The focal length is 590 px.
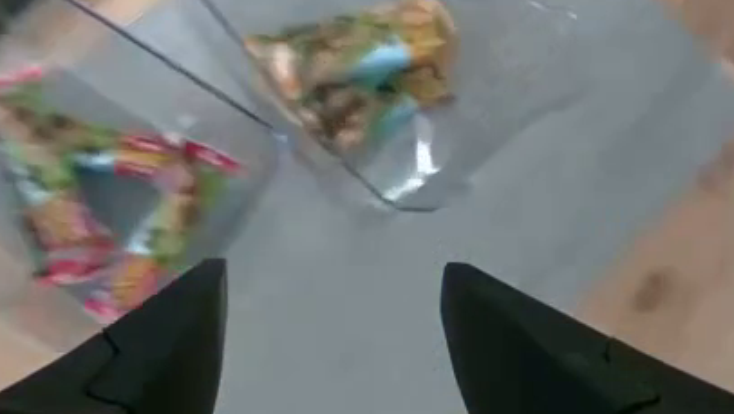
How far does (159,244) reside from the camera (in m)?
0.362

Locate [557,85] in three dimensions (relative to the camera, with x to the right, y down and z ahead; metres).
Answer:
(0.145, -0.094, 0.471)

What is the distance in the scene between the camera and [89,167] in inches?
14.17

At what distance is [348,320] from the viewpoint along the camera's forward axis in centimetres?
40.2

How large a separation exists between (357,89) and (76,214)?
205mm

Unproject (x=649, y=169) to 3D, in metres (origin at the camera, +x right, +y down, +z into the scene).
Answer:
(0.214, -0.030, 0.477)

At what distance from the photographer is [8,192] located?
36.0 centimetres

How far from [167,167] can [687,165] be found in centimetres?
39.4

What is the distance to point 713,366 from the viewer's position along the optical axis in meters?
0.459

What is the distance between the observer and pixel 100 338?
7.0cm

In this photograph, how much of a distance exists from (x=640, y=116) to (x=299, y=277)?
29.7 cm

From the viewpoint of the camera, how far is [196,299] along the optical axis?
0.084 m

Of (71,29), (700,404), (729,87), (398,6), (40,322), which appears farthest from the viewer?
(729,87)

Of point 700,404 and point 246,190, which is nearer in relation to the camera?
point 700,404

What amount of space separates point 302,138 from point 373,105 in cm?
5.5

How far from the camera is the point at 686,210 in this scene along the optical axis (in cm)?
47.7

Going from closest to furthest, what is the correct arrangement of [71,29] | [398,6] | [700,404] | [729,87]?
[700,404] → [71,29] → [398,6] → [729,87]

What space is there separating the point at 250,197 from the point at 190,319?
0.328 meters

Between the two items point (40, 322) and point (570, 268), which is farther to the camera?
point (570, 268)

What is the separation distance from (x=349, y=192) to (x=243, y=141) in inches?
3.28

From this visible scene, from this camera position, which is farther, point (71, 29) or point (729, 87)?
point (729, 87)

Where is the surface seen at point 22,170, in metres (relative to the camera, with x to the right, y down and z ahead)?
(-0.227, -0.024, 0.360)

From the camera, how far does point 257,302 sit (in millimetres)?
389
